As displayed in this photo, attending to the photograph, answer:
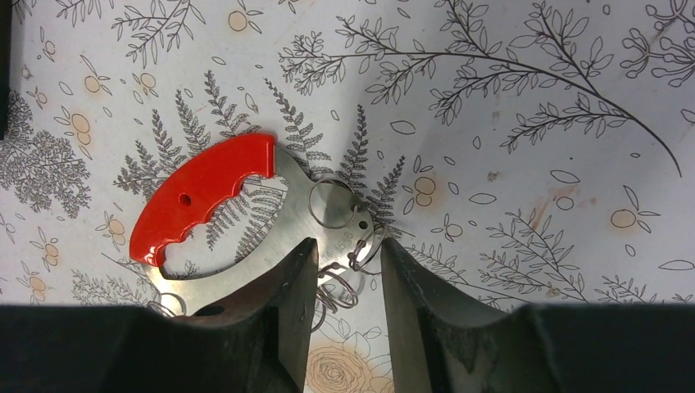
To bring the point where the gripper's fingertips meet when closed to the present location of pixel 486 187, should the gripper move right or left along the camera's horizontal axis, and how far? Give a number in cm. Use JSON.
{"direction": "right", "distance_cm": 5.7}

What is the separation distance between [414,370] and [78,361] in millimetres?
58

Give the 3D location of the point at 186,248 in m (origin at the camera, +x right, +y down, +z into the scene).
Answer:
(-0.092, 0.027, 0.198)

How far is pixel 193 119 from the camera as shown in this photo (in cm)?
16.9

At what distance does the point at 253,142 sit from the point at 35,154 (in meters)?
0.141

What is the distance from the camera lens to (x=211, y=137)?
0.170m

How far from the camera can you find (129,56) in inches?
6.53

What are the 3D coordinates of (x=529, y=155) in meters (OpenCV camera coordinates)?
(0.071, -0.018, 0.140)

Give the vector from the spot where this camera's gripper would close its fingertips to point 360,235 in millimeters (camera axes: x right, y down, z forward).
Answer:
(5, -2, 20)

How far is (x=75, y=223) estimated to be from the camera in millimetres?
211

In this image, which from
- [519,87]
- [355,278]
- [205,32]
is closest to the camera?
[519,87]

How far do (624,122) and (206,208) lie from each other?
18.3 cm

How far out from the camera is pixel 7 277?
9.62 inches

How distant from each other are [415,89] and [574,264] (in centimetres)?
10.0

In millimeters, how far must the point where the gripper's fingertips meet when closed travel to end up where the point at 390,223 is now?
25

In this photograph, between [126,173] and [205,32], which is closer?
[205,32]

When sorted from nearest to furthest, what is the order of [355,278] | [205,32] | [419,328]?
[419,328] < [205,32] < [355,278]

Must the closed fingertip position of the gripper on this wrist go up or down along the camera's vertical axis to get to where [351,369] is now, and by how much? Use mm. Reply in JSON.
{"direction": "down", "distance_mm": 77}

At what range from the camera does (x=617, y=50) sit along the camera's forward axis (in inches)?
4.79

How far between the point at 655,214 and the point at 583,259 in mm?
31

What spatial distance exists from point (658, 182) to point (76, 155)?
10.84 inches

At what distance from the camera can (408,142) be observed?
149 millimetres

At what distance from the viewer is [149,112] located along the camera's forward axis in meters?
0.174

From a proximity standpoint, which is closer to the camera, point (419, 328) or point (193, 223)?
point (419, 328)

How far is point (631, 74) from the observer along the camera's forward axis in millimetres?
123

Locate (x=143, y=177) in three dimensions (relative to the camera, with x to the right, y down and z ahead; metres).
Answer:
(-0.110, -0.012, 0.188)

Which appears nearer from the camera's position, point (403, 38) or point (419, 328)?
point (419, 328)
